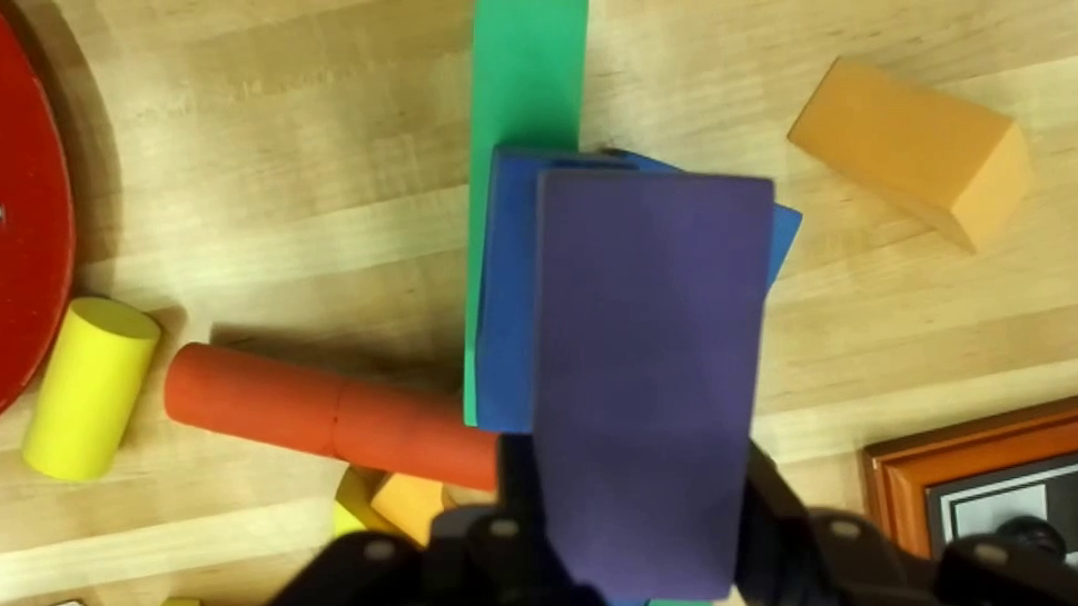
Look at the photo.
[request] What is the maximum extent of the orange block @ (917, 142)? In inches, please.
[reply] approximately 3.7 in
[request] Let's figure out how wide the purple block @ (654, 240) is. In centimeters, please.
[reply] approximately 3.6 cm
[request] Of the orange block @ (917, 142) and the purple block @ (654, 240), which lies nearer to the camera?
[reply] the purple block
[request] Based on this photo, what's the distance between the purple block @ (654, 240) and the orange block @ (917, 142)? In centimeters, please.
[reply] approximately 23.9 cm
